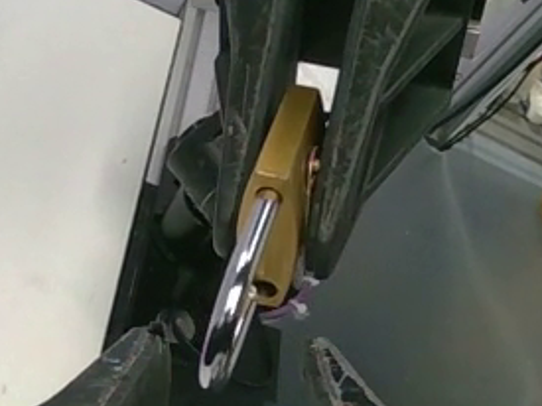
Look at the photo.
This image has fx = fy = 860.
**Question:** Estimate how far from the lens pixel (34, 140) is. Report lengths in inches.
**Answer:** 26.4 inches

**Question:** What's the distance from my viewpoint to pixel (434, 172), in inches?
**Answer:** 35.5 inches

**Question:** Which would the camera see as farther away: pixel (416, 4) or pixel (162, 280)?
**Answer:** Pixel (162, 280)

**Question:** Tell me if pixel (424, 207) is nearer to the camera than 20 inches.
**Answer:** No

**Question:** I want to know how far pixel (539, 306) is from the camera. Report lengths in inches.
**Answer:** 34.1 inches

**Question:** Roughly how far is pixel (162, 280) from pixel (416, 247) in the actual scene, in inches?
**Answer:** 11.3 inches

